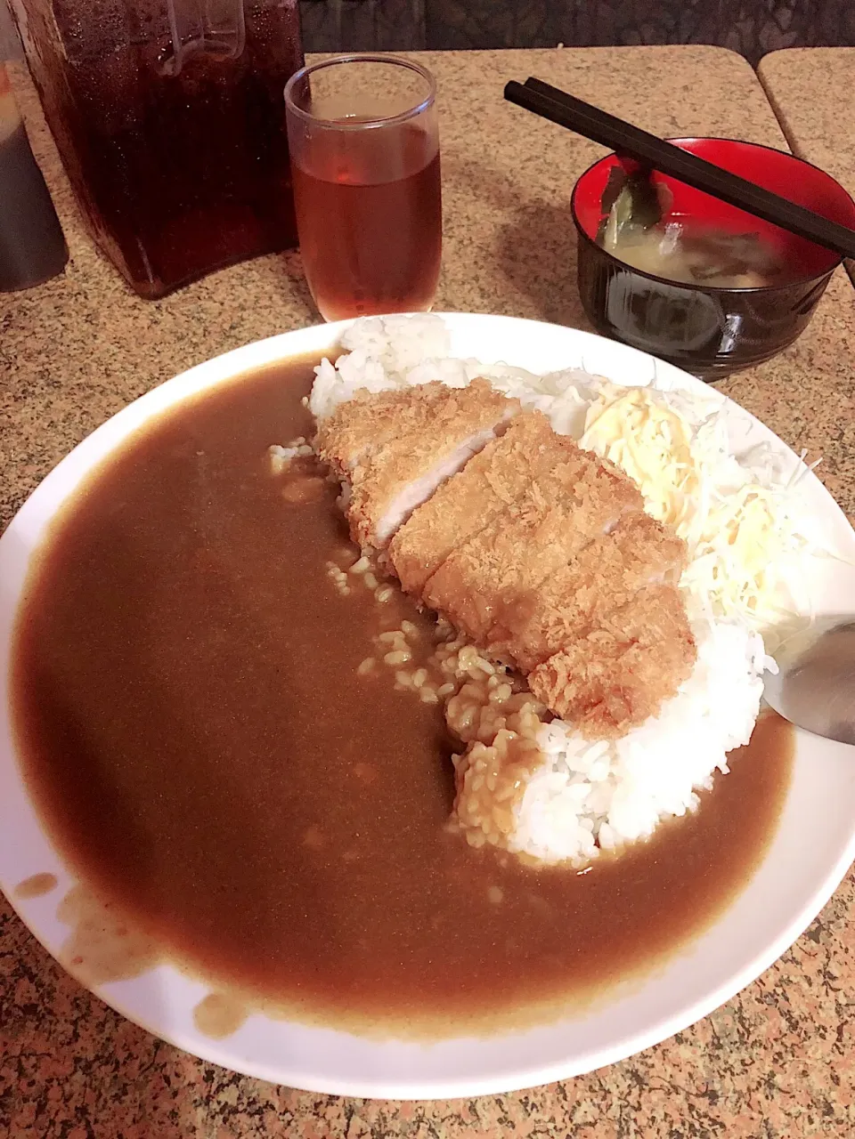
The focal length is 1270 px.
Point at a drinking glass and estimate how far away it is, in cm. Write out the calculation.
Location: (367, 182)
Opposite edges: (356, 55), (377, 312)
Apparent span = sqrt((377 - 356)^2 + (312 - 55)^2) = 258 px
Actual span: about 9.7 cm
Depth = focal length * actual span / apparent span = 1270 * 9.7 / 258 = 47.7 cm
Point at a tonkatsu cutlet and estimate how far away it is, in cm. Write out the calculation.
Location: (520, 545)
Opposite edges: (353, 401), (677, 688)
Apparent span = sqrt((677 - 353)^2 + (688 - 401)^2) = 433 px
Actual span: about 13.7 cm
Depth = focal length * actual span / apparent span = 1270 * 13.7 / 433 = 40.2 cm
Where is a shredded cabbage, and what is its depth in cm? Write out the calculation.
Location: (707, 500)
Opposite edges: (614, 384), (793, 612)
Apparent span = sqrt((793 - 614)^2 + (612 - 384)^2) = 290 px
Actual span: about 9.7 cm
Depth = focal length * actual span / apparent span = 1270 * 9.7 / 290 = 42.5 cm
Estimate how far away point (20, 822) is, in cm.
35.3
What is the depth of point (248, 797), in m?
0.373
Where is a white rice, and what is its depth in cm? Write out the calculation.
Location: (578, 767)
Opposite edges: (423, 316), (679, 812)
Apparent span = sqrt((679 - 423)^2 + (812 - 316)^2) = 558 px
Actual span: about 16.6 cm
Depth = focal length * actual span / apparent span = 1270 * 16.6 / 558 = 37.8 cm
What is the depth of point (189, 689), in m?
0.396
